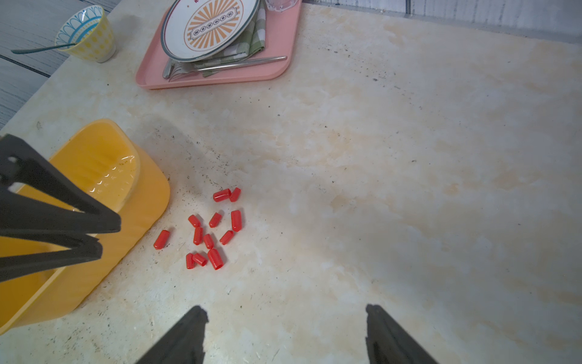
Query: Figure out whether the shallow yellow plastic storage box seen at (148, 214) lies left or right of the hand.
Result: left
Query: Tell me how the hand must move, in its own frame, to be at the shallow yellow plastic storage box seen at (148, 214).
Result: Left 17.4 cm; down 4.7 cm; forward 14.9 cm
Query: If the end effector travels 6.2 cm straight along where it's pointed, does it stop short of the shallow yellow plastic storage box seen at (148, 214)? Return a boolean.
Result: True
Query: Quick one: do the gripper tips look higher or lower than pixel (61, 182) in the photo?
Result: Lower
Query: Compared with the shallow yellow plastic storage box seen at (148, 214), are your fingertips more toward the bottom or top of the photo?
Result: Bottom
